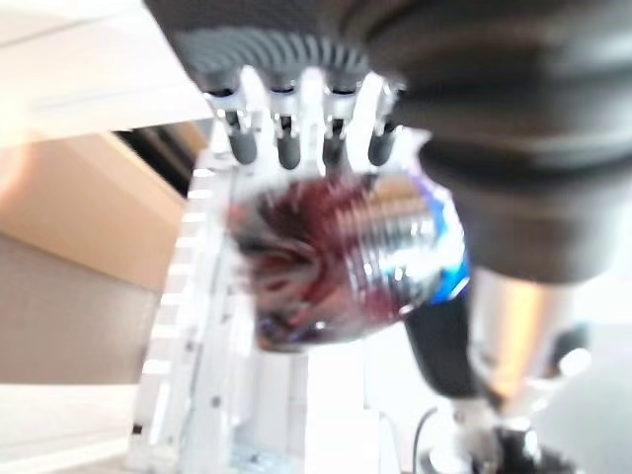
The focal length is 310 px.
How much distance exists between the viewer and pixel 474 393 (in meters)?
0.224

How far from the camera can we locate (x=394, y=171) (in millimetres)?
139

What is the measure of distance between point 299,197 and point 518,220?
8.0 cm

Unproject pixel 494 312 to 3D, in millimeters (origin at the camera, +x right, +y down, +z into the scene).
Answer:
(61, 21, 110)

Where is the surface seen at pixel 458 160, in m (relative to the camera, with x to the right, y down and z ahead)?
(0.030, -0.021, 0.068)

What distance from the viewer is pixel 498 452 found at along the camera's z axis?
236 millimetres

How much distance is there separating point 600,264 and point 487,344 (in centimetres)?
6.2

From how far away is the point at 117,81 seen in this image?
20.5 cm

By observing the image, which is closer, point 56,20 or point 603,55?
point 603,55

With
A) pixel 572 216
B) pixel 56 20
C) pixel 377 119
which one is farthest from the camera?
pixel 56 20

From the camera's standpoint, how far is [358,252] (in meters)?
0.120

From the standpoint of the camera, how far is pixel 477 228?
0.257 ft

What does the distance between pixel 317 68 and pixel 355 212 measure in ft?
0.183

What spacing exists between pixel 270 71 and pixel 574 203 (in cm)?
7.9

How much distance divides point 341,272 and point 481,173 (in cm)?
6.3

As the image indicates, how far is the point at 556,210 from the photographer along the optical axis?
0.209 ft

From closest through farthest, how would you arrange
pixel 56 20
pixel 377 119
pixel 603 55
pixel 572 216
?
1. pixel 603 55
2. pixel 572 216
3. pixel 377 119
4. pixel 56 20

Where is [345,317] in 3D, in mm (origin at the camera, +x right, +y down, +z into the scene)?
(8, 24, 116)

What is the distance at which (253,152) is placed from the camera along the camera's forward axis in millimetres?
136

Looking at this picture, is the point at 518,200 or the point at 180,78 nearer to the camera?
the point at 518,200

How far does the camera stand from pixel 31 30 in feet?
0.567

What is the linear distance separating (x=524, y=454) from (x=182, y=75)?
14.12 inches
